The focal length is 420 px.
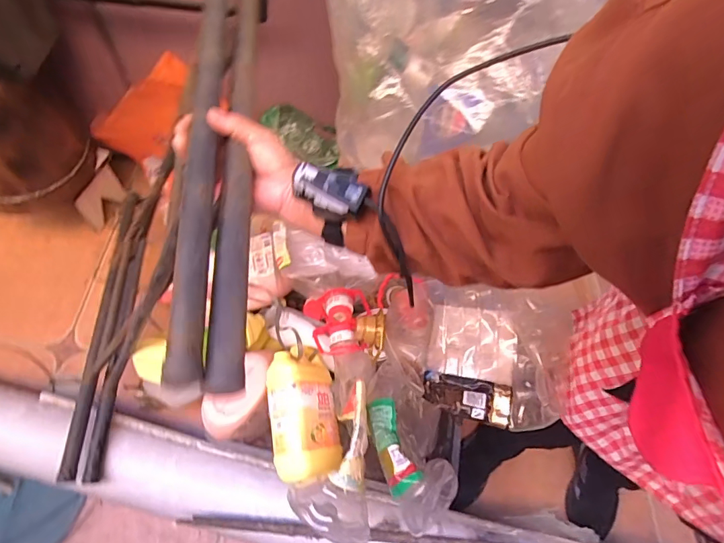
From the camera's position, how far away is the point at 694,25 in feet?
0.613

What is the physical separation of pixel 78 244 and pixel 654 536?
5.386 ft

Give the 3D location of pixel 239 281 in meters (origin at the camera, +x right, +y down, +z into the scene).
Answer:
(-0.111, 0.009, 0.369)

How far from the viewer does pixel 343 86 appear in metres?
0.819

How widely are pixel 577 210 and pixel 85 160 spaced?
1165mm

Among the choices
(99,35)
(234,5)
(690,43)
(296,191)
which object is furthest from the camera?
(99,35)

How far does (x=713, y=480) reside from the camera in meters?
0.262

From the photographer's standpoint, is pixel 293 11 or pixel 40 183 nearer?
pixel 293 11

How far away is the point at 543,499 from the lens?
1052mm

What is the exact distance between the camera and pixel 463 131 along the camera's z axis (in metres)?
0.739

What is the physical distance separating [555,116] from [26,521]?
122.0cm

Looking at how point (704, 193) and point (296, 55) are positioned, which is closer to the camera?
point (704, 193)

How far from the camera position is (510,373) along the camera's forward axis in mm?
683

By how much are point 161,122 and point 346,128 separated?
1.728 ft

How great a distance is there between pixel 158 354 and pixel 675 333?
0.641 m

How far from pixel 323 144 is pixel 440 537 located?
38.78 inches

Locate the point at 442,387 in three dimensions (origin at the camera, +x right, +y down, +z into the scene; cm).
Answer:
(12.8, 18.8, 68.7)

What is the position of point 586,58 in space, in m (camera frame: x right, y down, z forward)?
(0.125, -0.119, 0.244)

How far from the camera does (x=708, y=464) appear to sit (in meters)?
0.264

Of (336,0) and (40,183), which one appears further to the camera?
(40,183)

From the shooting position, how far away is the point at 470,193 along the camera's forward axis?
0.362 meters

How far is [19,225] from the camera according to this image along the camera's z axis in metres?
1.147

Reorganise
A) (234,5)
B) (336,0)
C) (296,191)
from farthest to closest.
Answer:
(234,5)
(336,0)
(296,191)
